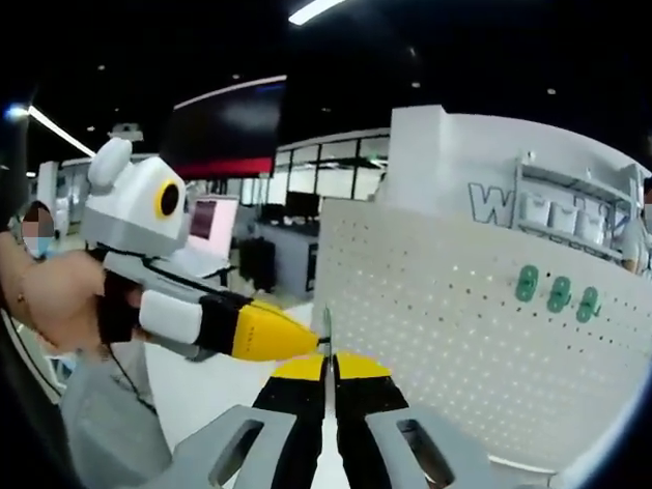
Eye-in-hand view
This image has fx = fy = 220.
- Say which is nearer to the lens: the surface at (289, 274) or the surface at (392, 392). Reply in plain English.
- Comparing how far the surface at (289, 274) and the surface at (392, 392) are from the camera, the nearer is the surface at (392, 392).
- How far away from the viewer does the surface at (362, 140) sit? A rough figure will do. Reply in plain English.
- The estimated depth of the surface at (362, 140) from the camera is 3.8 meters.
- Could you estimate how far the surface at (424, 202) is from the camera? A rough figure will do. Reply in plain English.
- The estimated depth of the surface at (424, 202) from the camera is 2.4 meters.
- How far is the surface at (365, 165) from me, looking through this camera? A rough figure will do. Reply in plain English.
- From the viewpoint of this photo, the surface at (365, 165) is 3.8 meters away.
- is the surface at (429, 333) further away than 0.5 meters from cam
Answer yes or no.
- No.
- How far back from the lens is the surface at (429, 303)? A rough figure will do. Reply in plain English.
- In camera coordinates, the surface at (429, 303) has a depth of 0.3 meters.
